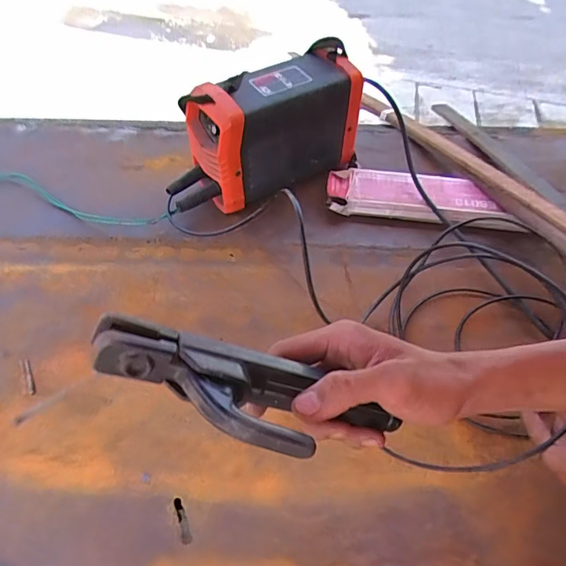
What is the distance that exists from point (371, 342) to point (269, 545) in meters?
0.276

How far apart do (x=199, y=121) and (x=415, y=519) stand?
0.546 meters

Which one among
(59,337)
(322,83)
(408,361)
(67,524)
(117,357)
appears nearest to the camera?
(117,357)

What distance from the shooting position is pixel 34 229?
69.8 centimetres

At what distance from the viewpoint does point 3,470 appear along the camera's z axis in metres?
0.471

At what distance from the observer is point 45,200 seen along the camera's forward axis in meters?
0.719

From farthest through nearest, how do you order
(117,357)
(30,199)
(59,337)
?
(30,199) → (59,337) → (117,357)

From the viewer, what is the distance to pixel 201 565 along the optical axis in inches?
16.79

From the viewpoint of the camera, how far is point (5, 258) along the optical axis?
0.645 meters

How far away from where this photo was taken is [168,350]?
234 mm

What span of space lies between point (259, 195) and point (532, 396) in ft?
1.610

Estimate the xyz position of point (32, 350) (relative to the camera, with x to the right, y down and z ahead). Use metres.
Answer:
(-0.305, 0.083, 0.562)

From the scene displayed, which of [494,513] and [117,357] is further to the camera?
[494,513]

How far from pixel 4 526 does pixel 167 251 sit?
14.36 inches

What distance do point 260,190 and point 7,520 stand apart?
1.640ft

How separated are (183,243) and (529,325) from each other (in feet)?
1.564

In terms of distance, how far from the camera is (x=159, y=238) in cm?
66.9

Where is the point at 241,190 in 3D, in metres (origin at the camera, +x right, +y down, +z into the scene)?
(-0.059, -0.132, 0.657)

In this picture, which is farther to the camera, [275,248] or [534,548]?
[275,248]

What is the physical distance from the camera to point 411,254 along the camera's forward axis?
2.183ft

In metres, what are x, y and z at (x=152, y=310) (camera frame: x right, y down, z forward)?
(-0.170, 0.035, 0.602)

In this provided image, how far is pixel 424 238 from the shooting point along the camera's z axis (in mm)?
690

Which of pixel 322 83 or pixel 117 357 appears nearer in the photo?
pixel 117 357
